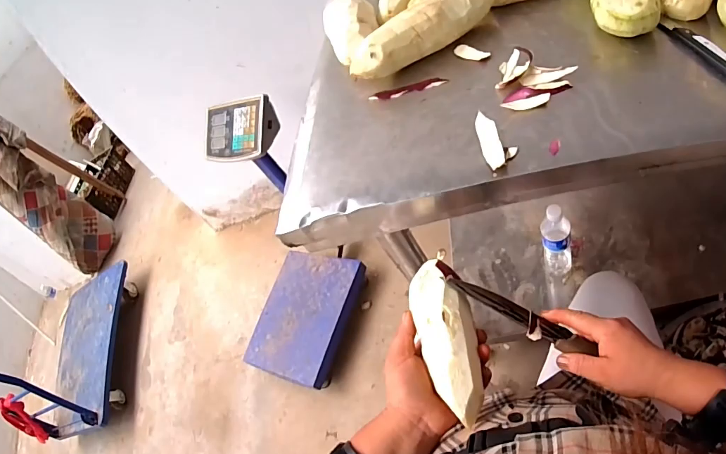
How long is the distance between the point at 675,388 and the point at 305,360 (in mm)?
1034

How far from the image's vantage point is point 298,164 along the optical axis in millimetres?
529

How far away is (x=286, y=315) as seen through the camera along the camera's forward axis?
4.260 ft

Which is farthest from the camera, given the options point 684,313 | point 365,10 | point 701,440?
point 684,313

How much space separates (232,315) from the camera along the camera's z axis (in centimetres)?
153.8

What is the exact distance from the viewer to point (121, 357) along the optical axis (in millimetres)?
1785

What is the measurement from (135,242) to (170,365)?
0.930 m

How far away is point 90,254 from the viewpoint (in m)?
2.281

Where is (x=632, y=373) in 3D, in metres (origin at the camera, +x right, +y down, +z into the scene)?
(0.225, 0.124, 0.298)

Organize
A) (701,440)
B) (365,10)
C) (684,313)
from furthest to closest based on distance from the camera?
1. (684,313)
2. (365,10)
3. (701,440)

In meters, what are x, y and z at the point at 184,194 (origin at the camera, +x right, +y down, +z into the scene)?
(-0.811, -0.158, 1.824)

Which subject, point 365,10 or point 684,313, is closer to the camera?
point 365,10

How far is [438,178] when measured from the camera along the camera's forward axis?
414mm

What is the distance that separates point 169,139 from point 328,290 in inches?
34.52

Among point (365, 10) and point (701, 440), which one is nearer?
point (701, 440)

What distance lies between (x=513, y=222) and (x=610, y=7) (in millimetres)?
707

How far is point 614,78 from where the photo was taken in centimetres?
40.7

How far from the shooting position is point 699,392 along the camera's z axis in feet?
0.833

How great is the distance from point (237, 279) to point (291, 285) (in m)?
0.375

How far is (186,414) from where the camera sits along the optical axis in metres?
1.397

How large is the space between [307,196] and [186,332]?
1.424m

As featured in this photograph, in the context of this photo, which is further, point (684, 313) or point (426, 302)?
point (684, 313)

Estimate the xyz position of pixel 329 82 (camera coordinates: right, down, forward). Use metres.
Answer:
(-0.057, -0.215, 0.619)
